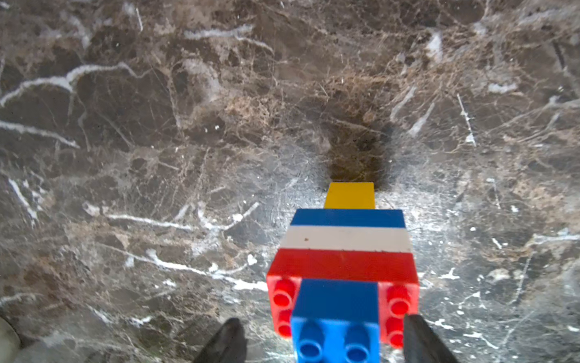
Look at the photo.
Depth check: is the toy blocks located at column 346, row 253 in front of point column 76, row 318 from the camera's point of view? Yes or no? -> yes
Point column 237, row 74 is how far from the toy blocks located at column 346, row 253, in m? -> 0.133 meters
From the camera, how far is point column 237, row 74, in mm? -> 190 millimeters
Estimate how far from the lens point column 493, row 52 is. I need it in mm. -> 143 millimeters
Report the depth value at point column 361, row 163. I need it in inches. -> 7.4 inches
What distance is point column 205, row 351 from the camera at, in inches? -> 3.2 inches
